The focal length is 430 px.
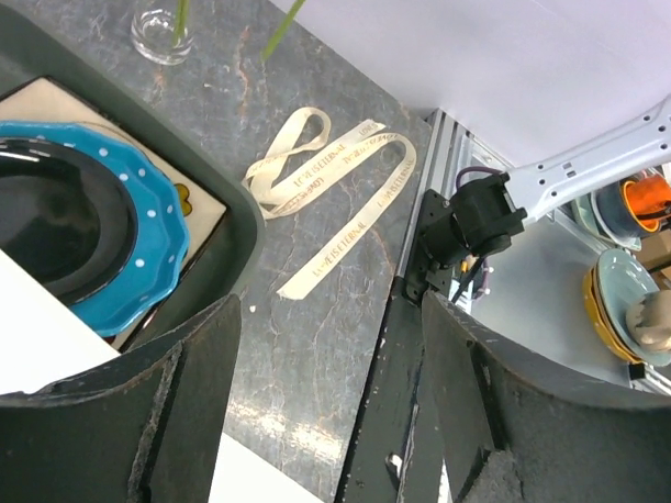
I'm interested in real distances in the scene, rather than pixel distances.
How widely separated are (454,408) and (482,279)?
0.564 m

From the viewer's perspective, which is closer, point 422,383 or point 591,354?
point 422,383

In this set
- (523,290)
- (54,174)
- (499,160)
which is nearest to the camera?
(54,174)

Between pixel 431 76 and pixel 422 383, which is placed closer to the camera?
pixel 422 383

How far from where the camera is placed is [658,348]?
68.4cm

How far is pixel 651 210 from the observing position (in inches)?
32.34

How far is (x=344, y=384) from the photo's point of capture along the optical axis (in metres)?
0.463

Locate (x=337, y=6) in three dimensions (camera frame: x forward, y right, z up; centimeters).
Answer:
(68.2, 0.4, 39.3)

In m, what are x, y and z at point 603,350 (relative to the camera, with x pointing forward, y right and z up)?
(0.737, 0.463, -0.172)

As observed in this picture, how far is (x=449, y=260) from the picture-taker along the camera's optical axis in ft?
1.911

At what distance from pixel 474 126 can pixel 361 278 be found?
1.450 ft

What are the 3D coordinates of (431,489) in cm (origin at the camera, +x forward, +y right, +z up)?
(46.1, 10.3, -25.6)

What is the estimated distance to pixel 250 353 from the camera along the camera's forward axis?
424 millimetres

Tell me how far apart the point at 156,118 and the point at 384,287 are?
0.322m

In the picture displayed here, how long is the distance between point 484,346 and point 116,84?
418mm

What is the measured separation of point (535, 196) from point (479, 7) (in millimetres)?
338

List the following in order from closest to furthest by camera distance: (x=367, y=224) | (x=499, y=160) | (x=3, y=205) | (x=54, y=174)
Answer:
(x=3, y=205)
(x=54, y=174)
(x=367, y=224)
(x=499, y=160)

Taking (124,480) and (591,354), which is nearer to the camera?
(124,480)

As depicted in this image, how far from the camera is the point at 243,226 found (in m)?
0.430

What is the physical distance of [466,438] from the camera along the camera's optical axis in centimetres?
10.1

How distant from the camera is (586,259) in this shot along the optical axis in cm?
83.3

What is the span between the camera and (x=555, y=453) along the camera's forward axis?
6.1 centimetres

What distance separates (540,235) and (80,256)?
0.733m
